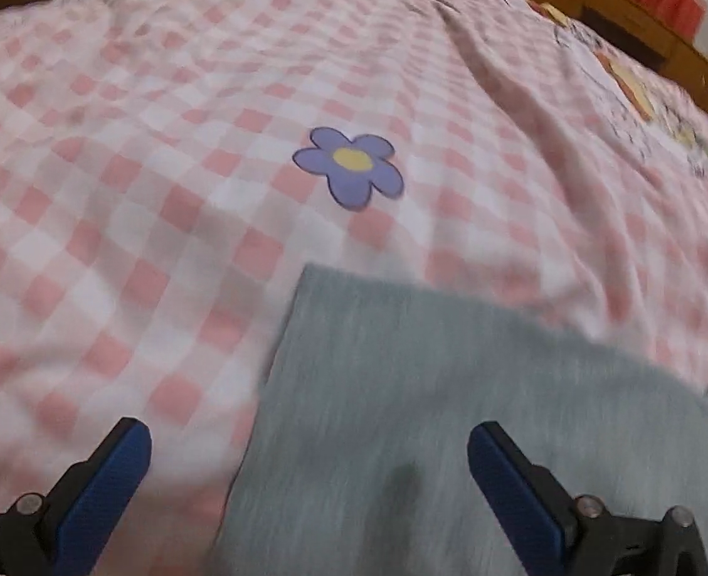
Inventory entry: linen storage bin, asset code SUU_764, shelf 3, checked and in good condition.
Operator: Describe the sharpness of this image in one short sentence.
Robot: The image is rather soft and slightly blurry.
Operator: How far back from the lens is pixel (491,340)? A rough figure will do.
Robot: 16 centimetres.
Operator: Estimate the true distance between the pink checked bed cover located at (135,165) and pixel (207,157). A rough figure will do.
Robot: 3 centimetres.
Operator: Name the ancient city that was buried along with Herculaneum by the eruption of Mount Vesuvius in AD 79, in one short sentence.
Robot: The city was Pompeii.
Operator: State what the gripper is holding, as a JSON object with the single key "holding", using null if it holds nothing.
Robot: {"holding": null}
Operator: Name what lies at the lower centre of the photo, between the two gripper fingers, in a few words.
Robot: A plain grey-green piece of cloth
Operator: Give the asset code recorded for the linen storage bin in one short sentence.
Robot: The asset code for the linen storage bin is SUU_764.
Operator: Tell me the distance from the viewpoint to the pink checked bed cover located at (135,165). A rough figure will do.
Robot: 15 centimetres.
